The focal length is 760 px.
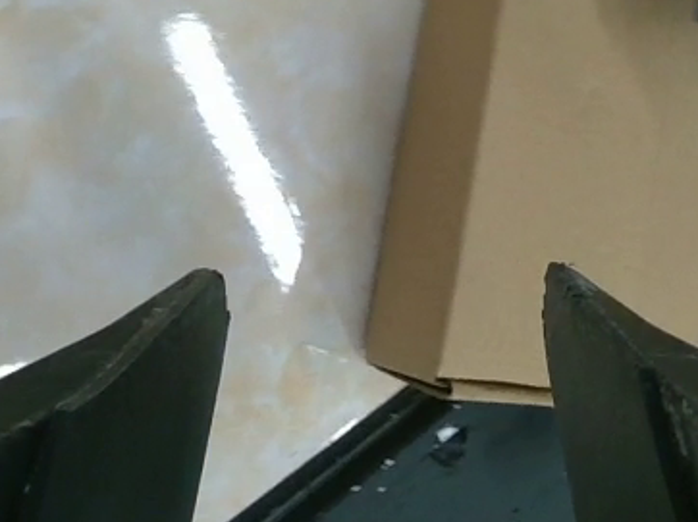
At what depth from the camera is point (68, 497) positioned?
8.0 cm

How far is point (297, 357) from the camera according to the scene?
279 millimetres

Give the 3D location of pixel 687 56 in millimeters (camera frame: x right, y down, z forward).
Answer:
(138, -83, 295)

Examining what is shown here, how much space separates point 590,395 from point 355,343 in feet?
0.596

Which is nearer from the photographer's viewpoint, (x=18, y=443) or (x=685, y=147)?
(x=18, y=443)

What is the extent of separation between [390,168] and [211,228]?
0.248ft

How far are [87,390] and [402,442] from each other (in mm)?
231

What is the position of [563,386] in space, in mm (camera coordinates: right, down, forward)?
(37, 21, 130)

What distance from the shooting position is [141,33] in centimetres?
23.7

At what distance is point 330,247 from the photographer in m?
0.280

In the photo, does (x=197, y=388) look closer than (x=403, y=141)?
Yes

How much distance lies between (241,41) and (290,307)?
0.095 meters

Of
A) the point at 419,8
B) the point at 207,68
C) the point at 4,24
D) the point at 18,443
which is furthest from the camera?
the point at 419,8

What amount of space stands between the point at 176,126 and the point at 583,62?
0.482 feet

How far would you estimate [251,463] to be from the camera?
27.4cm

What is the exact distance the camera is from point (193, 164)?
25.0cm

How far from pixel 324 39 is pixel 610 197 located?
12.3 cm

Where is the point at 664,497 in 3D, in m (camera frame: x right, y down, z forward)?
(0.035, 0.026, 0.084)

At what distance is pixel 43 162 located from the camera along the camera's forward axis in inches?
8.92

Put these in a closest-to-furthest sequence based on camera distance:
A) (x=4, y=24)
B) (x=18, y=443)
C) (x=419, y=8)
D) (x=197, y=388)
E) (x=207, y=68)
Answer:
(x=18, y=443) < (x=197, y=388) < (x=4, y=24) < (x=207, y=68) < (x=419, y=8)

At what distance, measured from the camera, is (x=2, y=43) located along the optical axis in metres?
0.217

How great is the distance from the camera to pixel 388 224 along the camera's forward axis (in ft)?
0.946

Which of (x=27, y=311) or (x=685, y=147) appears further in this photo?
(x=685, y=147)
